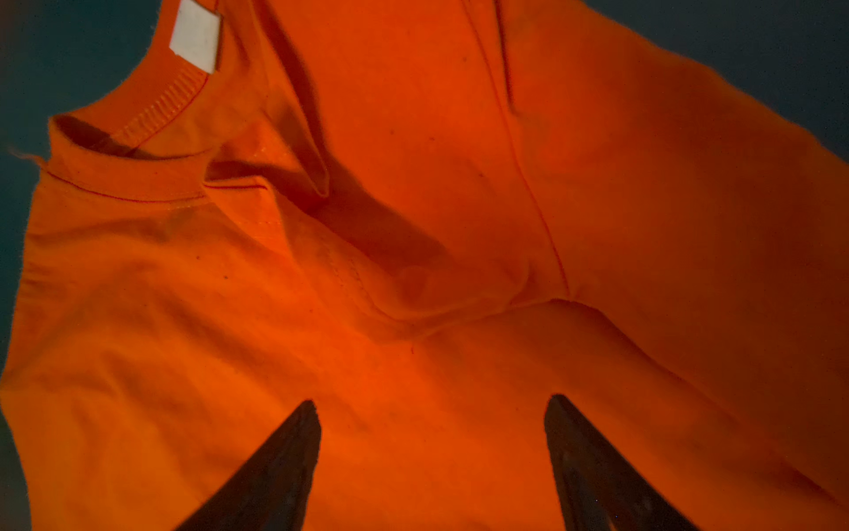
Judging by the wrist camera, the tool tip reaches alignment with the orange cloth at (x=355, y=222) by moving up.
To line the gripper up with the orange cloth, it needs to move 1.2 in to the left.
The z-distance from the camera to the orange cloth is 5.6 in.
